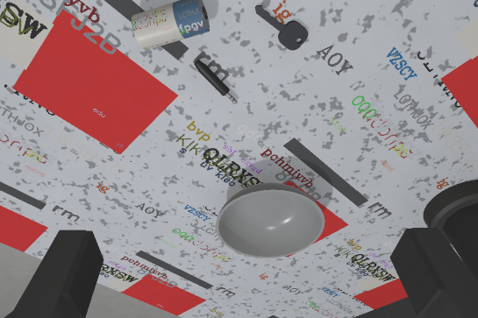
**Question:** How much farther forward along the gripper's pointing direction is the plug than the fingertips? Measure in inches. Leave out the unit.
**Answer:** 6.4

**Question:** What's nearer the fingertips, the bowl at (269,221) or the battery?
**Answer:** battery

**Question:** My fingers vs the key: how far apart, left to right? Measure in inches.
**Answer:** right by 1.6

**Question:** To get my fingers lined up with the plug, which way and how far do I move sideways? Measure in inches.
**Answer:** left by 0.6

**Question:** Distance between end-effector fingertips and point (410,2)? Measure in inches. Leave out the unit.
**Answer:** 8.5

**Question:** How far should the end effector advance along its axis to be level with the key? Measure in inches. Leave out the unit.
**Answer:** 6.6

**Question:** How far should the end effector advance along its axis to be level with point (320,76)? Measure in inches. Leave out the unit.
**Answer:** 6.7

